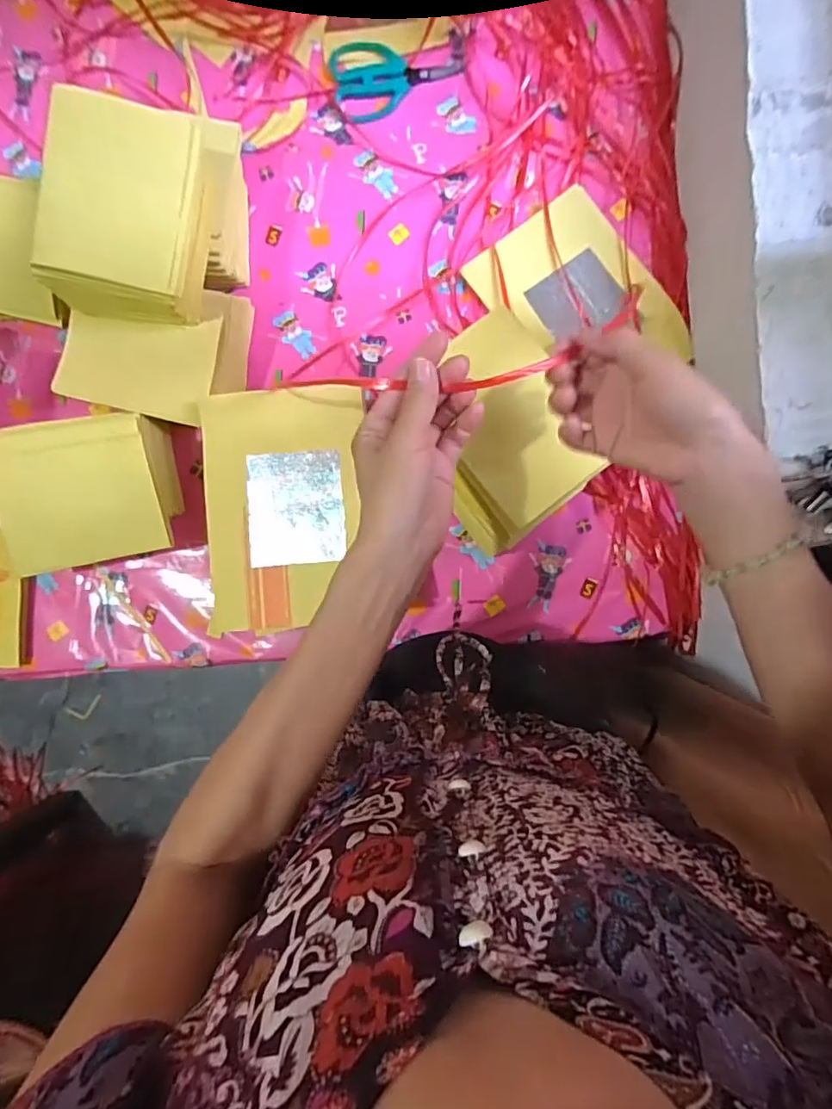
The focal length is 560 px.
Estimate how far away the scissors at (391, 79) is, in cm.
63.3
